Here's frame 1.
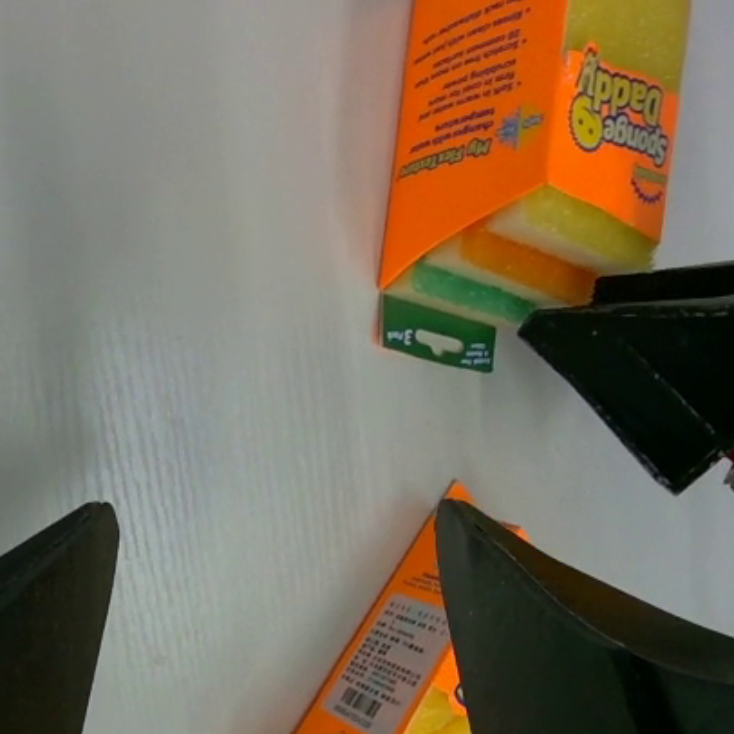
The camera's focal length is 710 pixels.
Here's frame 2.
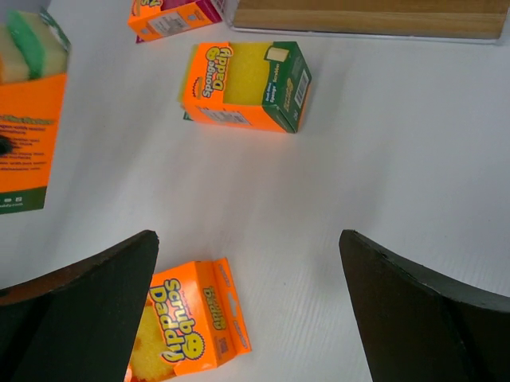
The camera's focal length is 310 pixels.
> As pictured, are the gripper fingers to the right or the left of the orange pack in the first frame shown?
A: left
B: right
A: left
